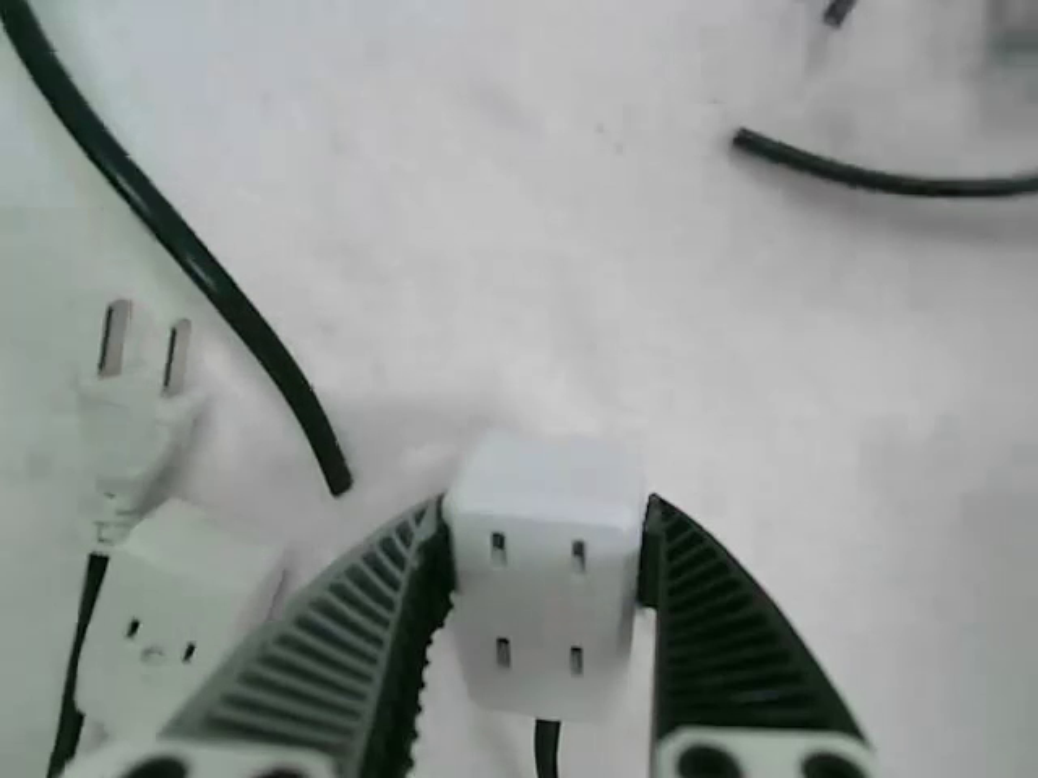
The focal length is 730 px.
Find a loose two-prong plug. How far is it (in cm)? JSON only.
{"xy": [135, 391], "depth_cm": 15.9}
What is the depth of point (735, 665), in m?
0.09
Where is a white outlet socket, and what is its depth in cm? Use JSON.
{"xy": [544, 608], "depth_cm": 12.0}
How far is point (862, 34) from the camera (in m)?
0.13
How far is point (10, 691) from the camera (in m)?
0.18
